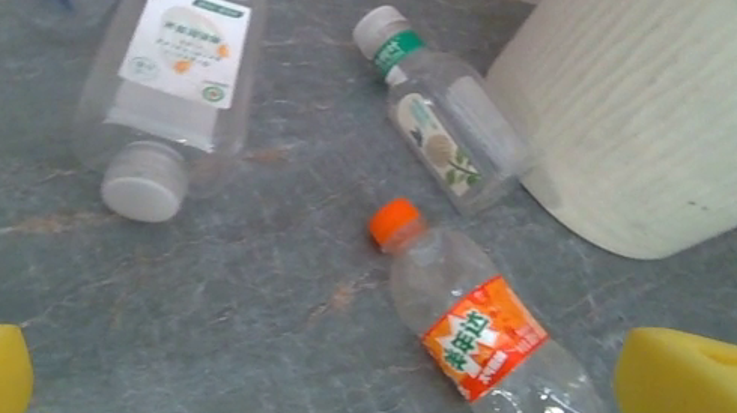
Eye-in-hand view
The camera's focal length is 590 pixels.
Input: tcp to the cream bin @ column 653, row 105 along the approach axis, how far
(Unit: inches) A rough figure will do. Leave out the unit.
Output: 11
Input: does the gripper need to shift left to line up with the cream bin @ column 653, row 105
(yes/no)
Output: no
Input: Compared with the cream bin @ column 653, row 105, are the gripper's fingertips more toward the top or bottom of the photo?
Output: bottom
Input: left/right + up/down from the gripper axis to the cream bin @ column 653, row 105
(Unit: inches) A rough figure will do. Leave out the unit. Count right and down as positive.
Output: 8, 3
